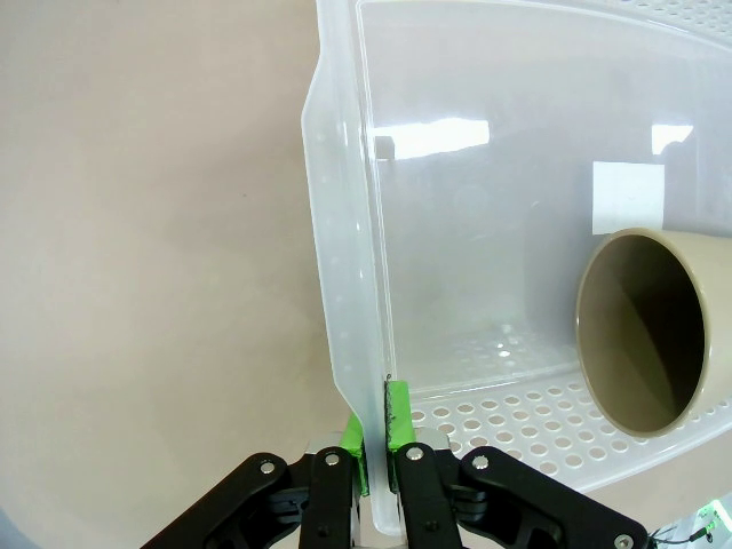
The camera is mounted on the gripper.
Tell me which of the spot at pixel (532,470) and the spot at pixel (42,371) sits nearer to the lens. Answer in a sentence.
The spot at pixel (532,470) is closer to the camera.
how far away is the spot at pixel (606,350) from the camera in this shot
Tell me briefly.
Around 18.1 cm.
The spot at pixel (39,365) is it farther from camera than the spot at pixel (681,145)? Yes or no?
Yes
